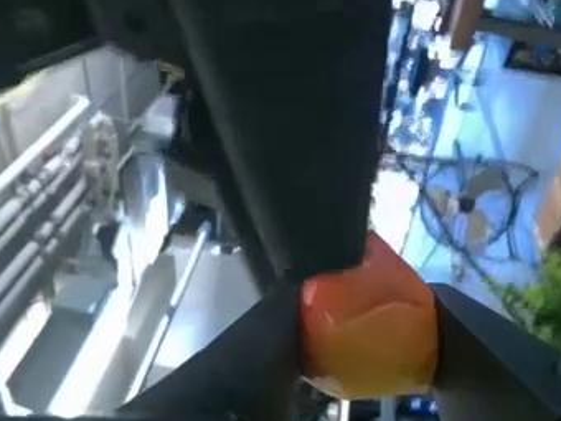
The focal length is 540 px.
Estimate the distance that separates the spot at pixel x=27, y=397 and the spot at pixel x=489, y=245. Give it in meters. Estimated: 3.011 meters.
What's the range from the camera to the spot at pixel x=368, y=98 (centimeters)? It's about 7.4 centimeters away.
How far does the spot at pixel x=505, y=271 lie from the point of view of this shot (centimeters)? Maybe 327.5 centimeters.
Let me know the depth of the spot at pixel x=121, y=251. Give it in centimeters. Roughly 421.0 centimeters.
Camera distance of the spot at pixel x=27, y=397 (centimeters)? The depth is 337.9 centimeters.
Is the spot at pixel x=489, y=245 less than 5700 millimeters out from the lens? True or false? True
